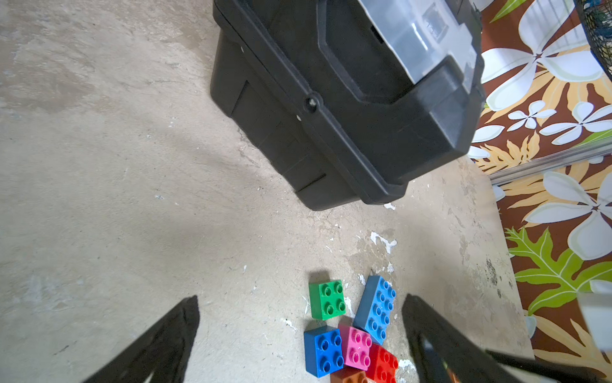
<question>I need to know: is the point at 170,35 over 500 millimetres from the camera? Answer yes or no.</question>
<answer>no</answer>
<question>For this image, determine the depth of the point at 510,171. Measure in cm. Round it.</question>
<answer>~74 centimetres</answer>
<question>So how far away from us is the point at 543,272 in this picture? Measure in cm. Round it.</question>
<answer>~61 centimetres</answer>
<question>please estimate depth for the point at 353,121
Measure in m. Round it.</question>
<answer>~0.16 metres</answer>
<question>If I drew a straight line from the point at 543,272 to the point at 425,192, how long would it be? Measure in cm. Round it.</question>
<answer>~50 centimetres</answer>
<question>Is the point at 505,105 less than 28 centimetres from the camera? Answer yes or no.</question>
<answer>no</answer>
